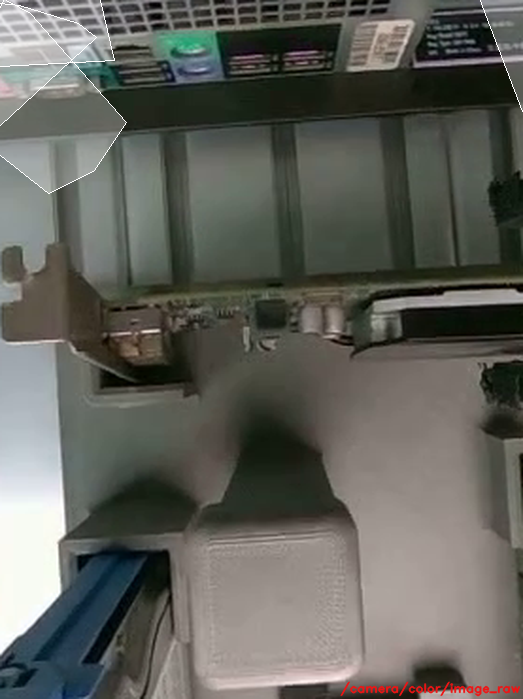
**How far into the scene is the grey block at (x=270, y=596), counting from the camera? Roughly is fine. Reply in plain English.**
In camera coordinates, the grey block at (x=270, y=596) has a depth of 12 cm.

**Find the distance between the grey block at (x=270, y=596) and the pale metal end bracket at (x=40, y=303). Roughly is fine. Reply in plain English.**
The estimated distance from the pale metal end bracket at (x=40, y=303) to the grey block at (x=270, y=596) is 7 cm.

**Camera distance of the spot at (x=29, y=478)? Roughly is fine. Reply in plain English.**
The distance from the camera to the spot at (x=29, y=478) is 27 cm.

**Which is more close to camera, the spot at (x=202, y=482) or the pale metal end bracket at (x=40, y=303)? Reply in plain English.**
Of the spot at (x=202, y=482) and the pale metal end bracket at (x=40, y=303), the shallower in depth is the pale metal end bracket at (x=40, y=303).

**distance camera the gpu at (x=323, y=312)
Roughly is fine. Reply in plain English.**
The camera is separated from the gpu at (x=323, y=312) by 19 cm.

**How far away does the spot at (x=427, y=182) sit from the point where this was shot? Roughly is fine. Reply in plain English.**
The spot at (x=427, y=182) has a depth from the camera of 27 cm.

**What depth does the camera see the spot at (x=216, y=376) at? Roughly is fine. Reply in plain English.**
The camera depth at the spot at (x=216, y=376) is 26 cm.

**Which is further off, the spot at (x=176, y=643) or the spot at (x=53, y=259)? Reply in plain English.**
As for the spot at (x=176, y=643) and the spot at (x=53, y=259), the farther away is the spot at (x=176, y=643).

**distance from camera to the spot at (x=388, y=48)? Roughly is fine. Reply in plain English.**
From the lens, the spot at (x=388, y=48) is about 23 cm away.

